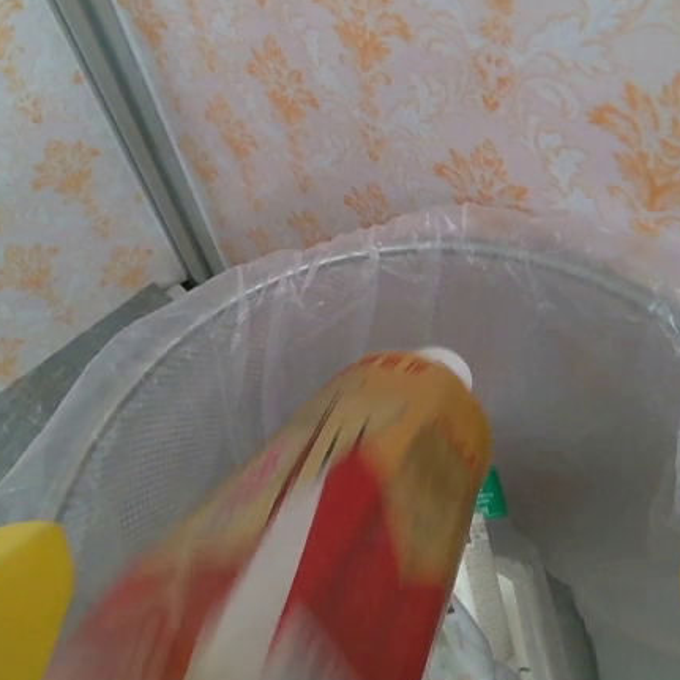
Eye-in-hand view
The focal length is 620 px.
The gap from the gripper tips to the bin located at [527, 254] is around 6.7 in.
